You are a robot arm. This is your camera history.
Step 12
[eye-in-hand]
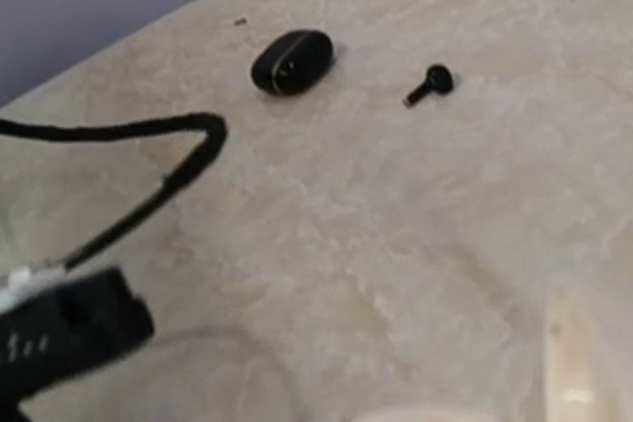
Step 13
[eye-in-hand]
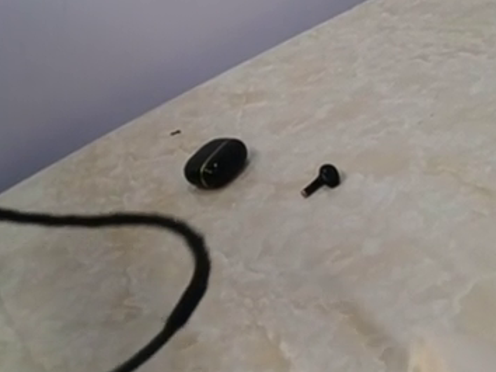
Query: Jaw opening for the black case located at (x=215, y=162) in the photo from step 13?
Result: approximately 5.4 cm
